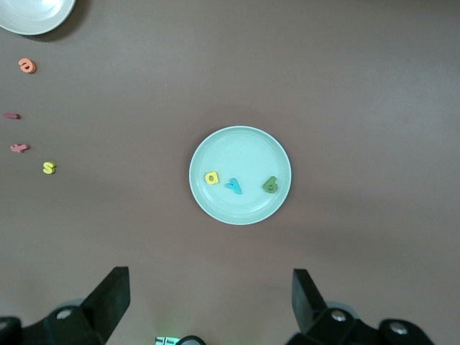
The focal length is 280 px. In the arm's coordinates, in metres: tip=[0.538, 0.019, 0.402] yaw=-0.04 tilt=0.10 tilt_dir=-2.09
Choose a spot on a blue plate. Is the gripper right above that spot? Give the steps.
Blue plate: pixel (245, 156)
Where the gripper would land: (233, 163)
Error right in the image ≈ 0.024 m
Error up in the image ≈ 0.014 m
Image right, in the arm's axes = (cos(yaw), sin(yaw)) = (cos(-0.04), sin(-0.04)) = (0.999, -0.040)
Image up, in the arm's axes = (-sin(yaw), cos(yaw)) = (0.040, 0.999)
Move = error right × image right + error up × image up = 0.024 × (0.999, -0.040) + 0.014 × (0.040, 0.999) = (0.025, 0.013) m
Target = tip + move = (0.538, 0.019) + (0.025, 0.013) = (0.563, 0.032) m
Length of the move = √(0.025² + 0.013²) = 0.028 m
Lined up (within 0.02 m)? 0.028 ≥ 0.02, so no
